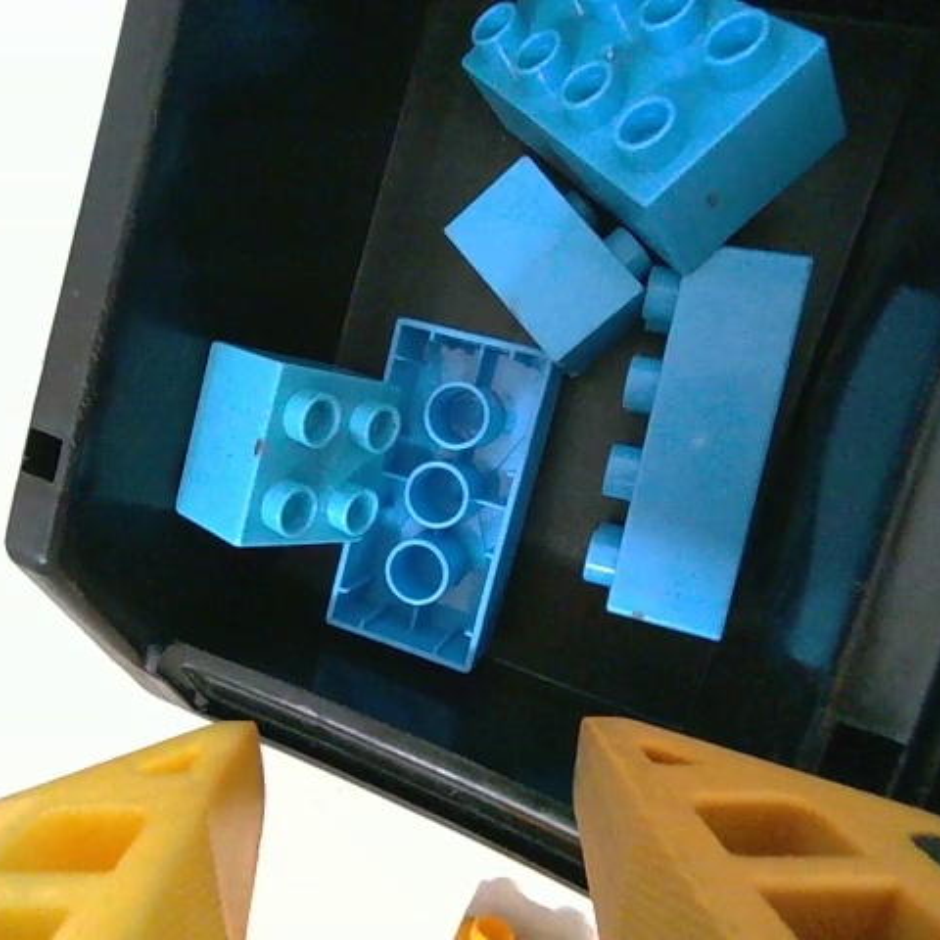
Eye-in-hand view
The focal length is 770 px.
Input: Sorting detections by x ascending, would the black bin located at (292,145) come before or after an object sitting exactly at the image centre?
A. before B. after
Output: A. before
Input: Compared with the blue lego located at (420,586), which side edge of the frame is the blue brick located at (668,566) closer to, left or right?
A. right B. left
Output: A. right
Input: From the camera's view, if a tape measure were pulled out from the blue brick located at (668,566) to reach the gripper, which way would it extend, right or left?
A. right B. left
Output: B. left
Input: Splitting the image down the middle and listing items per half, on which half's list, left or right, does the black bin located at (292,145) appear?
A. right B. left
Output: B. left
